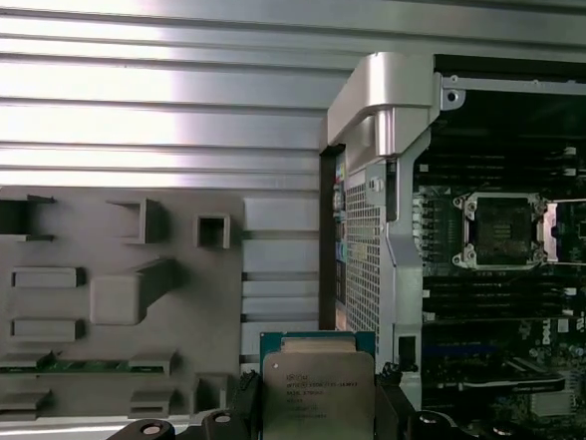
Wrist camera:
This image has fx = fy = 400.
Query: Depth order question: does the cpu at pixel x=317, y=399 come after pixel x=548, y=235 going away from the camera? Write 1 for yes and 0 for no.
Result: 0
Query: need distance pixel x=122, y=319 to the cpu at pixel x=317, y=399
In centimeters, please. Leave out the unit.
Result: 13.3
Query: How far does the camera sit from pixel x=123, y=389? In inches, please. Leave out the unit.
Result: 14.1
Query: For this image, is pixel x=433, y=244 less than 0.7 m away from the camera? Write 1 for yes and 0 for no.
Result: 1
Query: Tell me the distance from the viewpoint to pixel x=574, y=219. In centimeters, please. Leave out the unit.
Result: 39.4
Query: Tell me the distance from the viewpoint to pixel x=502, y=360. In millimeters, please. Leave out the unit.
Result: 346
